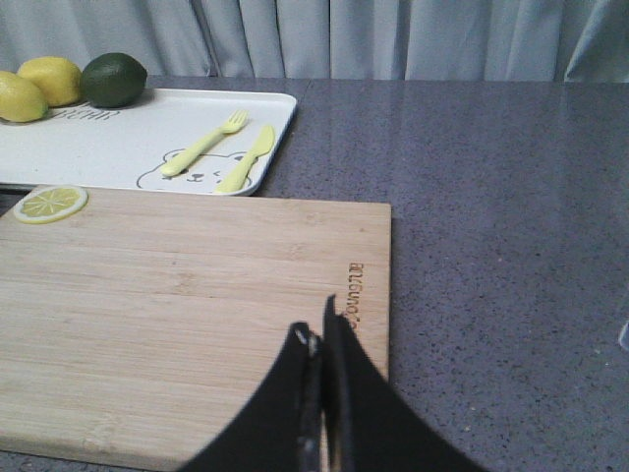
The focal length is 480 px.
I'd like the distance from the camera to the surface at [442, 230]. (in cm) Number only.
41.1
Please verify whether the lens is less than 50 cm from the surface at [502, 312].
yes
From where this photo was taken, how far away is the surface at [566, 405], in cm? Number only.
27.3
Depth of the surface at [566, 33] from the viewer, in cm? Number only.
67.0
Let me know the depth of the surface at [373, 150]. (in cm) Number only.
53.8
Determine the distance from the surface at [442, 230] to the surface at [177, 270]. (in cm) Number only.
21.9
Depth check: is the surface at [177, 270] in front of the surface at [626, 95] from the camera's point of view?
yes
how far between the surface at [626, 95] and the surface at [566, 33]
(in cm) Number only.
11.6
